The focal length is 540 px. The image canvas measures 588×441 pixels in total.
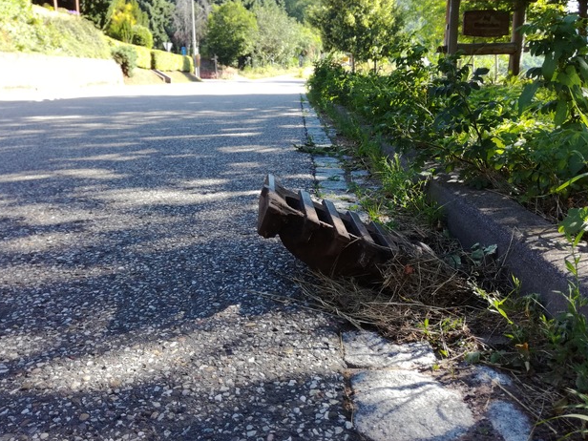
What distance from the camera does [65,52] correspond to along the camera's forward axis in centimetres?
2251

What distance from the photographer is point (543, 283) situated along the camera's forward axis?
5.86 ft

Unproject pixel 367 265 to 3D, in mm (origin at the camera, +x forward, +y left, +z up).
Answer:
(2174, -298, -185)

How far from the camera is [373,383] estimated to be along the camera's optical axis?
5.12ft

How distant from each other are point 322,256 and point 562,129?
3.78 feet

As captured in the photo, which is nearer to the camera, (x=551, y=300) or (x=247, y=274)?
(x=551, y=300)

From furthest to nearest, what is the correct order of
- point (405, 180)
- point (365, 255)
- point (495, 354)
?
1. point (405, 180)
2. point (365, 255)
3. point (495, 354)

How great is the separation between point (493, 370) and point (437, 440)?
0.40 m

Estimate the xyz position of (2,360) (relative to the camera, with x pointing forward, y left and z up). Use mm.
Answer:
(1678, 897, -431)

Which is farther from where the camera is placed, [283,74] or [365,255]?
[283,74]

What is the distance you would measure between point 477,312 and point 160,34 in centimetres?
5627

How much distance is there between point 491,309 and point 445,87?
1.33 m

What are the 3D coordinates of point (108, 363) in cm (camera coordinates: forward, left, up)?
(166, 57, -44)

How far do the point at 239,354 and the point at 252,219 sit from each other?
5.00 ft

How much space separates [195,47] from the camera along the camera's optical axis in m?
43.2

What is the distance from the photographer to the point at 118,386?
1.54m

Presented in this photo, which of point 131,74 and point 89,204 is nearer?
point 89,204

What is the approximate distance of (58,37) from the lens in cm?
2273

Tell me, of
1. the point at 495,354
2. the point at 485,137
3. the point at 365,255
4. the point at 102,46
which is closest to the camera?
the point at 495,354

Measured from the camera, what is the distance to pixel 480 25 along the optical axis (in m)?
11.0

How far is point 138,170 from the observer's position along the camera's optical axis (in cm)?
464

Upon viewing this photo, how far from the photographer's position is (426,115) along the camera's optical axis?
11.4ft

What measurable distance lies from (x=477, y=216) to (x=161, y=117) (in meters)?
7.55
